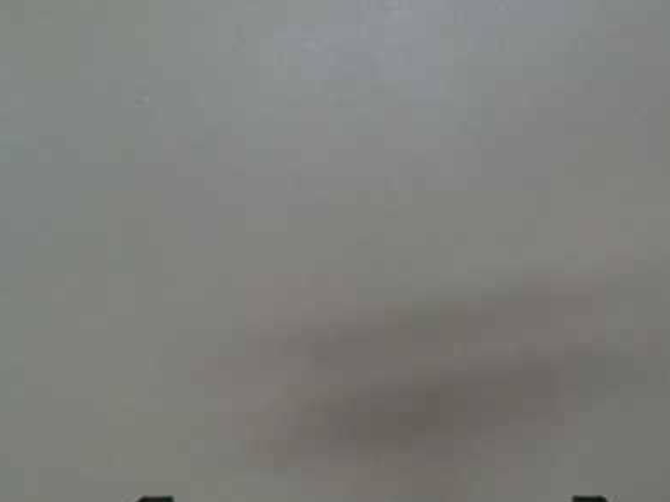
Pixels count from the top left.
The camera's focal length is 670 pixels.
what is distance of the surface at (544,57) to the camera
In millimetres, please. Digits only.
546

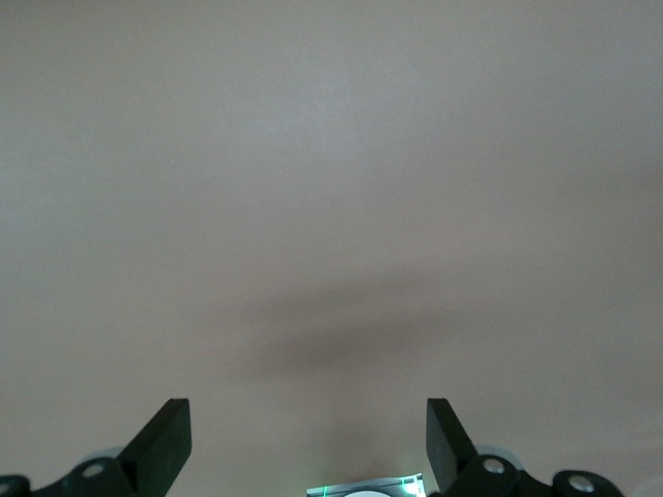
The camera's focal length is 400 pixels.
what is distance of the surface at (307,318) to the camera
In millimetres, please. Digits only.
612

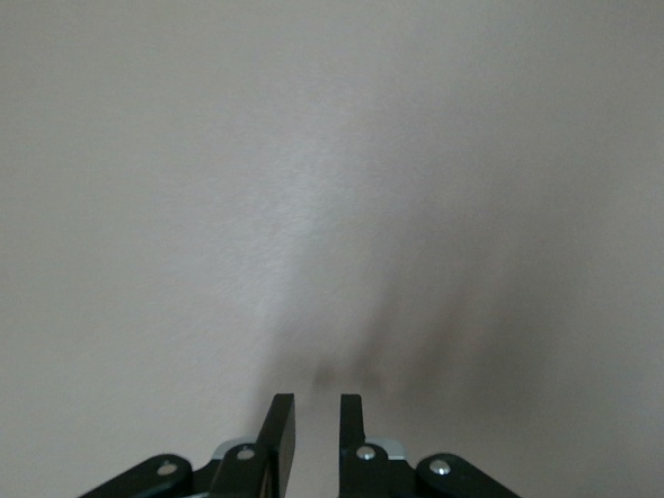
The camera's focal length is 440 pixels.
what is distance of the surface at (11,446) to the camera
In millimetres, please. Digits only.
211

